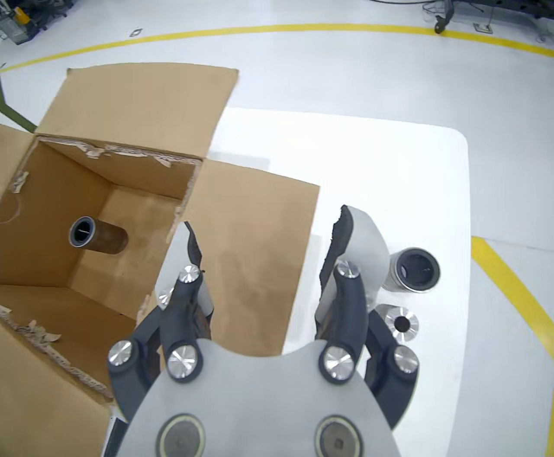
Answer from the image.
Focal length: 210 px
**How far away does the table at pixel [389, 173] sit from the point where this was shot? A rough figure will do.**
~34 centimetres.

**Looking at this photo, is the point at [434, 106] or the box at pixel [130, 107] farther from where the picture was taken?**
The point at [434, 106].

**Which has the larger depth value, the metal sleeve at pixel [413, 271] or the brown cylinder at pixel [102, 235]?**
The brown cylinder.

